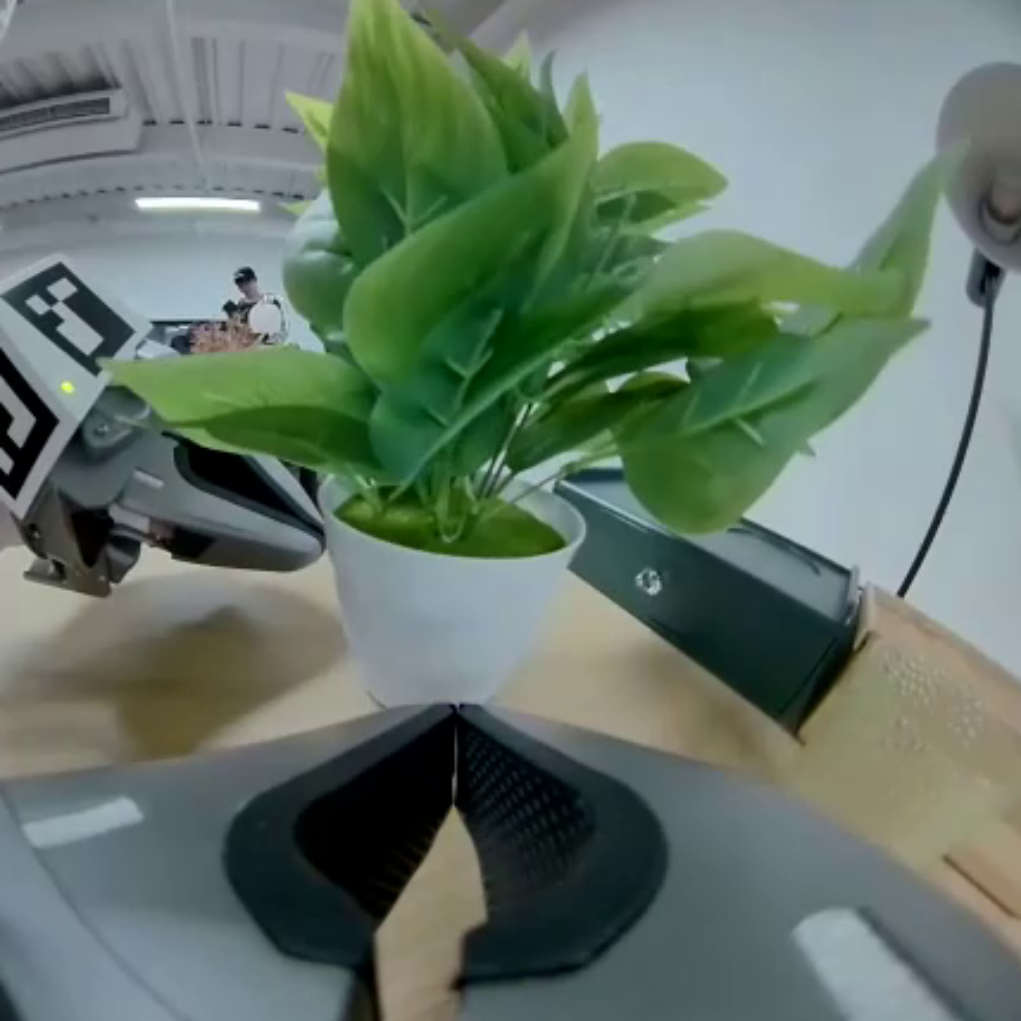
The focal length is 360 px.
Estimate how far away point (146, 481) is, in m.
0.122
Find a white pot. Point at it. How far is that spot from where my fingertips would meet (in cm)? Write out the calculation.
Where the fingertips would meet: pixel (436, 705), depth: about 10.7 cm
White pot: pixel (439, 629), depth: about 13.0 cm
Ahead = object depth - fingertip depth = 13.0 - 10.7 = 2.3 cm
Right of the fingertips: about 0.0 cm
Down from the fingertips: about -1.9 cm
Total distance = sqrt(ahead^2 + right^2 + down^2) = sqrt(2.3^2 + 0.0^2 + (-1.9)^2) = 3.0 cm
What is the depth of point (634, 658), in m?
0.210
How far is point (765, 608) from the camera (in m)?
0.174
